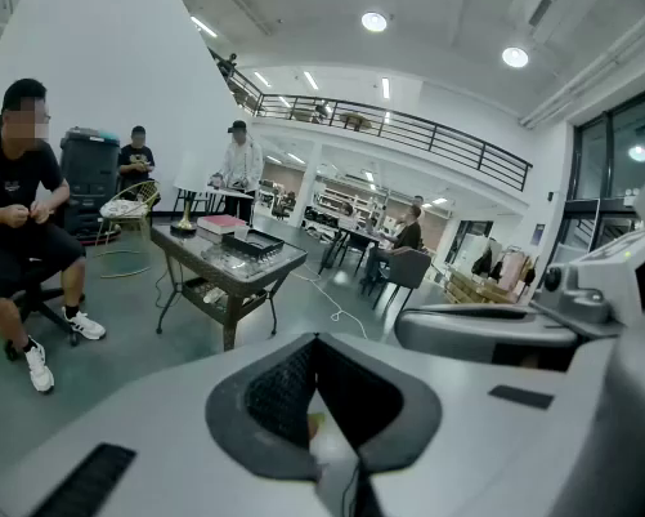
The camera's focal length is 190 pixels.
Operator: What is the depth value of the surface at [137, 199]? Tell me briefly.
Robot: The surface at [137, 199] sits 1.65m from the camera.
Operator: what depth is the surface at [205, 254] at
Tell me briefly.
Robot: Along the camera's viewing axis, the surface at [205, 254] is 0.69m out.
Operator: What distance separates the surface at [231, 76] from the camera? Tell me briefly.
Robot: Relative to the camera, the surface at [231, 76] sits at a depth of 3.35m.
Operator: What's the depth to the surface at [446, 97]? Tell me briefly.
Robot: From where the picture was taken, the surface at [446, 97] is about 3.46m away.
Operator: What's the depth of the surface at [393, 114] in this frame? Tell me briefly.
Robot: The estimated depth of the surface at [393, 114] from the camera is 3.90m.
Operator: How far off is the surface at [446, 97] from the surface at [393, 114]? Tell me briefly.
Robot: distance from the surface at [393, 114] to the surface at [446, 97] is roughly 1.49m
